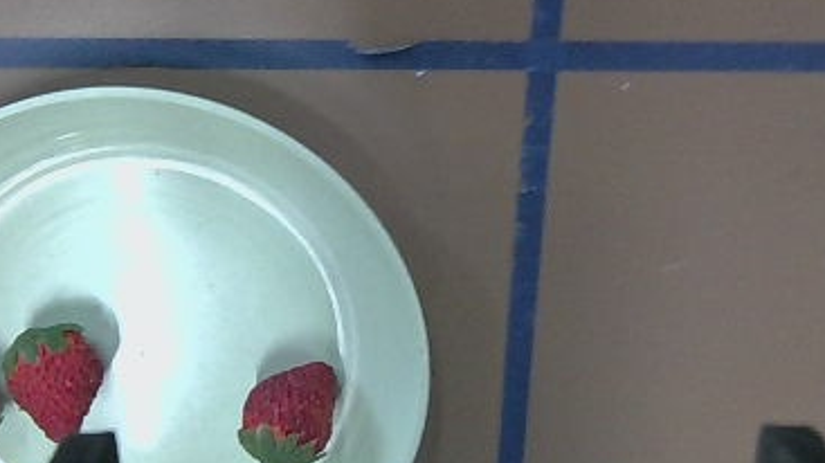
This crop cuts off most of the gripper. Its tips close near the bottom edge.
Operator: aligned with the plate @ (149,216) within 38 millimetres?
(1) Yes
(2) No
Robot: (2)
Operator: Before grasping the strawberry @ (284,434), does the gripper need to go left?
(1) Yes
(2) No
Robot: (1)
Operator: What is the forward (approach-axis) distance from the jaw tips to the strawberry @ (284,434)?
(1) 173 millimetres
(2) 111 millimetres
(3) 268 millimetres
(4) 415 millimetres
Robot: (1)
